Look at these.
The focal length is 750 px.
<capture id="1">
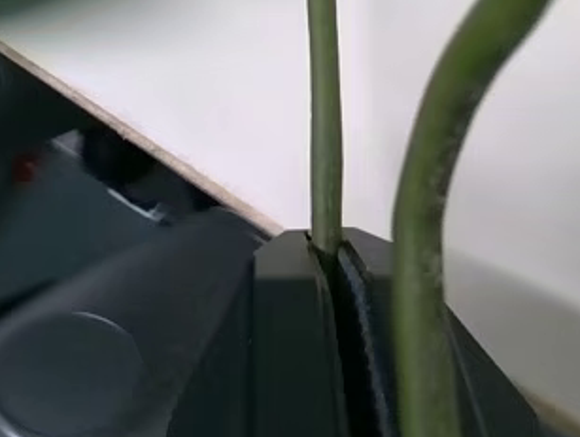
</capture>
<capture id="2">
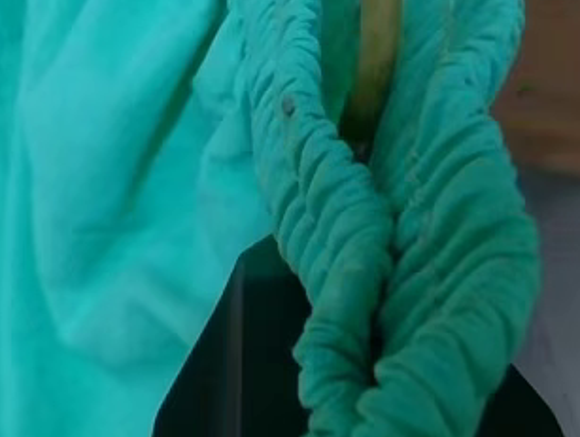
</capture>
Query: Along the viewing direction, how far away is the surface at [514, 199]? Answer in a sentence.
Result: The camera is separated from the surface at [514, 199] by 6.5 centimeters.
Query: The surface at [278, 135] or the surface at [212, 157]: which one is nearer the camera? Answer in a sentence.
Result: Of the surface at [278, 135] and the surface at [212, 157], the lower depth value goes to the surface at [278, 135].
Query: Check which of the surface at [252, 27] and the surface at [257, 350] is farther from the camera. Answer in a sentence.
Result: Of the surface at [252, 27] and the surface at [257, 350], the camera is farther from the surface at [252, 27].
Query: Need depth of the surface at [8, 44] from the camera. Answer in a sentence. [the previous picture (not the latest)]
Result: Along the camera's viewing axis, the surface at [8, 44] is 18.0 centimeters out.
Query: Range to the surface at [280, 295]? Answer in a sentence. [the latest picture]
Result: Measured from the camera, the surface at [280, 295] is 6.8 centimeters away.
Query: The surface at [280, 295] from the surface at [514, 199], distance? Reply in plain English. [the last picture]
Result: Straight-line distance, the surface at [280, 295] to the surface at [514, 199]: 2.2 centimeters.
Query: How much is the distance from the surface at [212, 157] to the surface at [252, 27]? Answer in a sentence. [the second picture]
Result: The surface at [252, 27] lies at a distance from the surface at [212, 157] of about 2.3 centimeters.
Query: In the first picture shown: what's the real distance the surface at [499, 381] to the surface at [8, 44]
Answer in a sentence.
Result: Going straight from the surface at [499, 381] to the surface at [8, 44] covers 15.3 centimeters.
